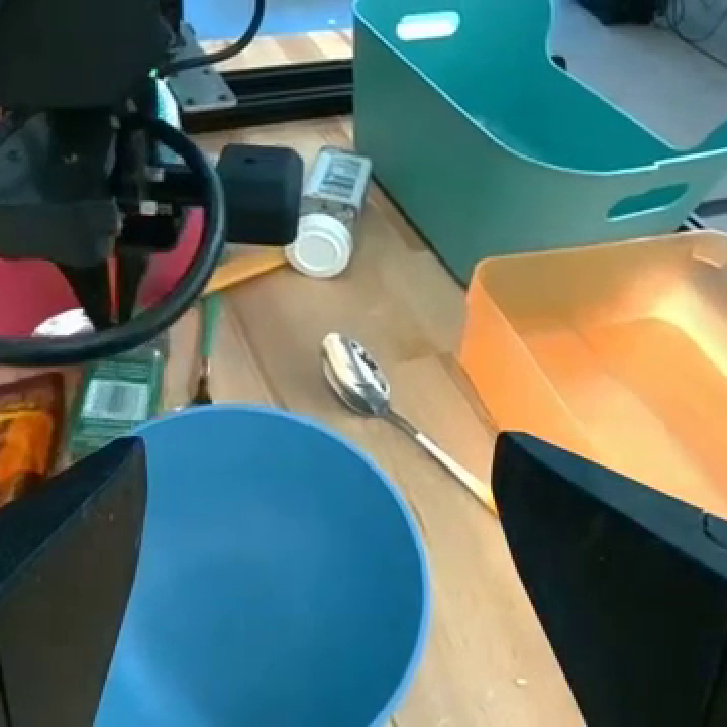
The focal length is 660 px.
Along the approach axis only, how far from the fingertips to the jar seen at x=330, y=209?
The approach-axis offset between the TCP and the jar seen at x=330, y=209 is 36.6 centimeters.
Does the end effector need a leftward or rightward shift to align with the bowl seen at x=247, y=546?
To reach the bowl seen at x=247, y=546, the hand has to go left.
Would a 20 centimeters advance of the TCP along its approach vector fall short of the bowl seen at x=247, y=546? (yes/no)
no
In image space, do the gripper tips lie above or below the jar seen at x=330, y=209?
In the picture, the gripper tips are below the jar seen at x=330, y=209.
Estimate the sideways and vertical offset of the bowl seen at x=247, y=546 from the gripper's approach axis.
The in-plane displacement from the gripper axis to the bowl seen at x=247, y=546 amounts to 2.3 centimeters to the left and 13.7 centimeters down.
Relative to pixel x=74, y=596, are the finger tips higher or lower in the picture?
In the picture, the finger tips appear higher than pixel x=74, y=596.
